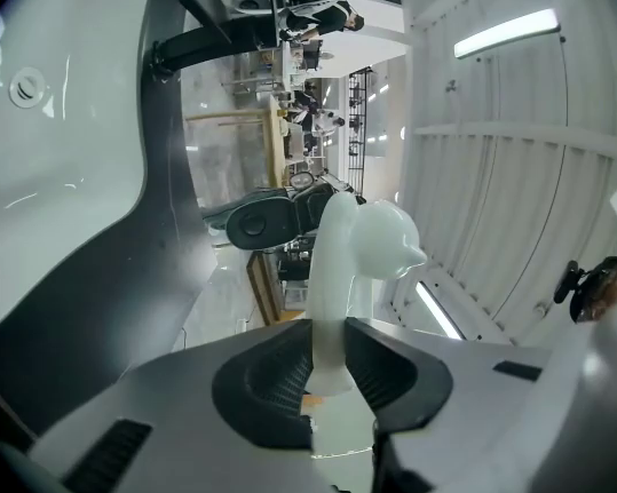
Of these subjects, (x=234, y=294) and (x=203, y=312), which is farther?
(x=234, y=294)

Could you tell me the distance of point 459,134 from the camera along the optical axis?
1.333 metres

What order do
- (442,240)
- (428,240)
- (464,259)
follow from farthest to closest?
(428,240) > (442,240) > (464,259)

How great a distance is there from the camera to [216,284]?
1.673 m

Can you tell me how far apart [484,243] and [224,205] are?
2.519 metres

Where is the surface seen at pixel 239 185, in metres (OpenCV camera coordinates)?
(-0.995, -0.852, 2.310)

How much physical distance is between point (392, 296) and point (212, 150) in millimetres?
4289

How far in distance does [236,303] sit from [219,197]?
1.281 meters

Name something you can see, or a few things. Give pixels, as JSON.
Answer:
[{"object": "sink basin", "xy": [47, 153]}]

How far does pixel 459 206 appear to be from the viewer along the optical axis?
1.636 meters

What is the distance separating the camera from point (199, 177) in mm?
1374

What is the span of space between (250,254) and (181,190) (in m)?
2.459

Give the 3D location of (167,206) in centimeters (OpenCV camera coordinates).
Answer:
(-23.2, -6.0, 23.9)

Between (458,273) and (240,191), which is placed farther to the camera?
(240,191)

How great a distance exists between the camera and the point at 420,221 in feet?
8.218

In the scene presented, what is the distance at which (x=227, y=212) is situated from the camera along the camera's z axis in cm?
116.1

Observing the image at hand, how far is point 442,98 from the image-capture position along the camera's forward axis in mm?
1430

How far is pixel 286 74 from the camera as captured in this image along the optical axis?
5.075 feet
